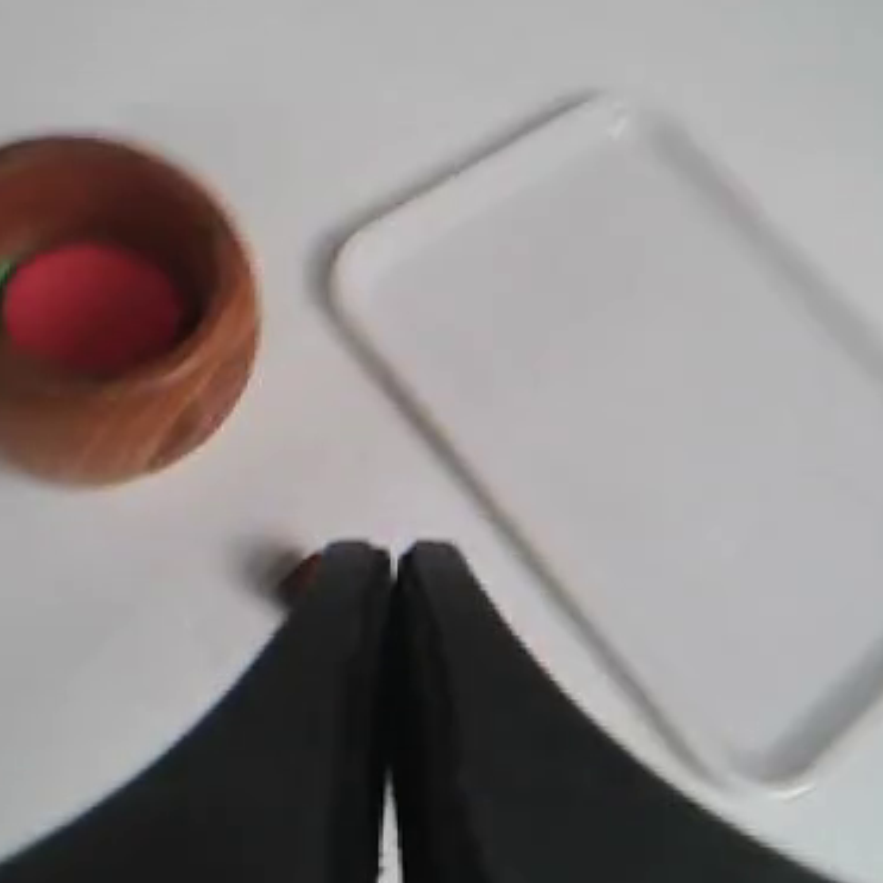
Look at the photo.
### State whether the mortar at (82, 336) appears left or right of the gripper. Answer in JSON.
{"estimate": "left"}

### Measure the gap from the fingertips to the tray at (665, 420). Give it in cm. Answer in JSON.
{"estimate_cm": 38.8}

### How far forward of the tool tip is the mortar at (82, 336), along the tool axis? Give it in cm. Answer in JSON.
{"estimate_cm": 22.8}

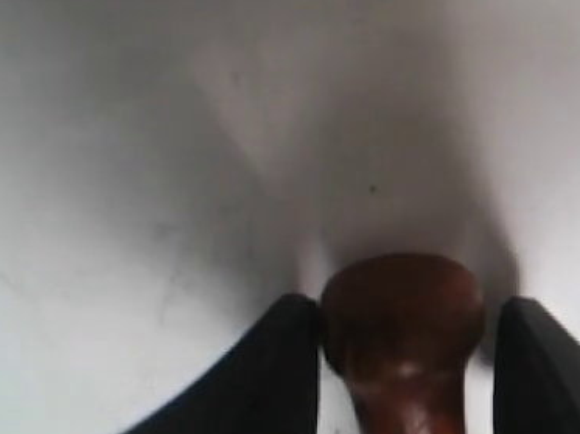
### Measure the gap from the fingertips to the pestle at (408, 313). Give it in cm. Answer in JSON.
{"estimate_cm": 1.6}

